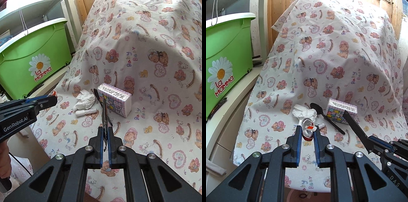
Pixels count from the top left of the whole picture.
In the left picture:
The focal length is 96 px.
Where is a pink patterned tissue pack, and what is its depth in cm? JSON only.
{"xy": [115, 99], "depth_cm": 17.7}
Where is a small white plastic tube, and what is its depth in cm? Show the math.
Location: (85, 112)
Opposite edges: (75, 114), (97, 110)
Span in the image = √((97 − 75)² + (114 − 110)²) = 22 px
Physical span ≈ 5.5 cm
Distance from the camera = focal length × physical span ÷ span in the image = 96 × 5.5 ÷ 22 = 24.0 cm
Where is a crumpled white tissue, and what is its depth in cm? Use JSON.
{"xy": [85, 101], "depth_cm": 23.3}
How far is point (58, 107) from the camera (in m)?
0.266
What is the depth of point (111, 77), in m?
0.219
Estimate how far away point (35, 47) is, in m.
0.270
